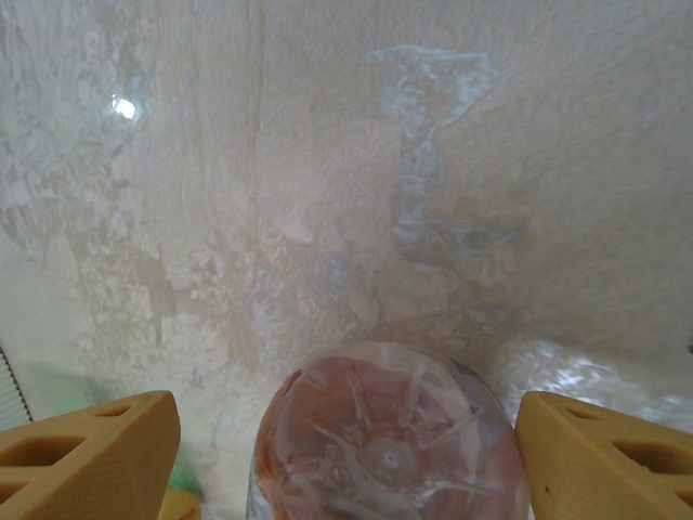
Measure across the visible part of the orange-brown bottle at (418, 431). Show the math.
True size ≈ 5.9 cm
Opposite edges: (259, 431), (513, 431)
Apparent size = 513 - 259 = 254 px
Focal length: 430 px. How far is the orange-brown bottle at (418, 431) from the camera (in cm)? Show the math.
Distance = focal length × true size / apparent size = 430 × 5.9 / 254 = 10.0 cm
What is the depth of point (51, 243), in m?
0.228
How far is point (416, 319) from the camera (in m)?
0.122
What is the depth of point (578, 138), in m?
0.089
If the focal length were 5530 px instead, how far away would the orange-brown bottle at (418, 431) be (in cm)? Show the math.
Distance = focal length × true size / apparent size = 5530 × 5.9 / 254 = 128.5 cm
